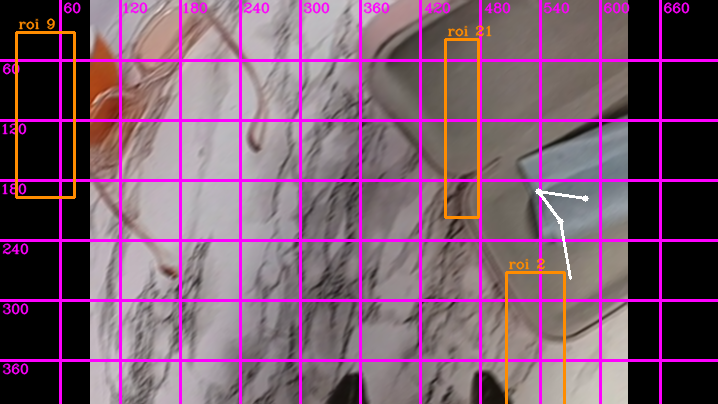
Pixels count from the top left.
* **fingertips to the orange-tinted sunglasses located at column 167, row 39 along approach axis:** 254 millimeters
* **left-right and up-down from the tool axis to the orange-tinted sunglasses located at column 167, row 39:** Left by 208 millimeters, up by 63 millimeters
